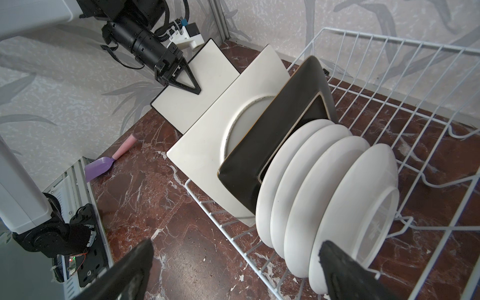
- Direction in the image for moving the outermost round plate near 285,153 to the black plate near 302,103? Answer up or down.
- up
- Does the claw lie to the left of the black plate near 302,103 here? Yes or no?
- yes
- Quick check: is the outermost round plate near 285,153 left or right of the hand in the frame?
- right
